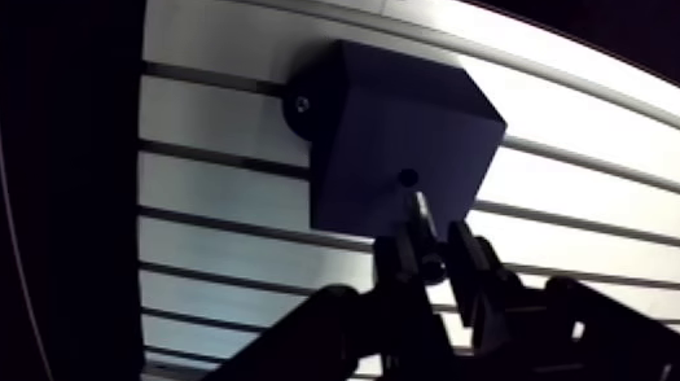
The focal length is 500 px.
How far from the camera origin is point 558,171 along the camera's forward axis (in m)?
0.31

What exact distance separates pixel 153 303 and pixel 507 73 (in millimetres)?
300

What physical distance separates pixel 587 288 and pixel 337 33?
0.18m

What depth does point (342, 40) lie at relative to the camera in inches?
10.05

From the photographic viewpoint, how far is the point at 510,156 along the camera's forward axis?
0.996 ft

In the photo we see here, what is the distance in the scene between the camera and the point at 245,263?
34.0cm

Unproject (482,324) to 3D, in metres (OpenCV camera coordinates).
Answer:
(0.041, 0.039, 0.136)

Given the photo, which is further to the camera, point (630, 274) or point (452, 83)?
point (630, 274)

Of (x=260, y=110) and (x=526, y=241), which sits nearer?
(x=260, y=110)

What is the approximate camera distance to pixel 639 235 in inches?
14.17

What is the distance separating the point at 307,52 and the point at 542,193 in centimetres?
18.5

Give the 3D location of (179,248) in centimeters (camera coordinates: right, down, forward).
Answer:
(-11.1, 4.0, 33.0)

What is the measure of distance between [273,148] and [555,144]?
0.18 m

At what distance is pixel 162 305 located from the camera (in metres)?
0.36

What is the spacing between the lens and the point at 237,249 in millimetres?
333

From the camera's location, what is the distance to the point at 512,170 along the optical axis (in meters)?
0.31

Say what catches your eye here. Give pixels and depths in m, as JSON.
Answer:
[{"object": "dark block", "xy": [378, 113], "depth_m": 0.206}]

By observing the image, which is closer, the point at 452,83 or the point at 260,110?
the point at 452,83
